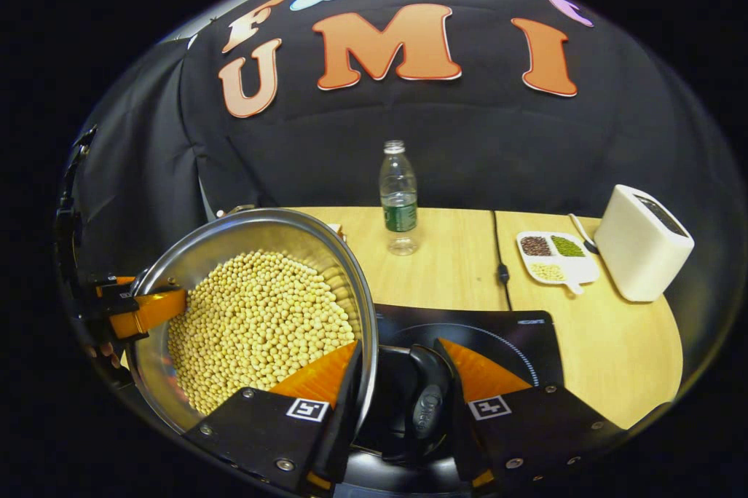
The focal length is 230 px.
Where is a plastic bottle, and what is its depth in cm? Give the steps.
Location: (398, 178)
Edges: (381, 198), (417, 197)
Size in pixels = sqrt((417 - 381)^2 + (198 - 197)^2) = 36 px
Actual size ≈ 5.9 cm
Depth = focal length * actual size / size in pixels = 230 * 5.9 / 36 = 37.7 cm
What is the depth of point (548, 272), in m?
0.328
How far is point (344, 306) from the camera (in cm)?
18.1
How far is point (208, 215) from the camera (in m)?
0.752
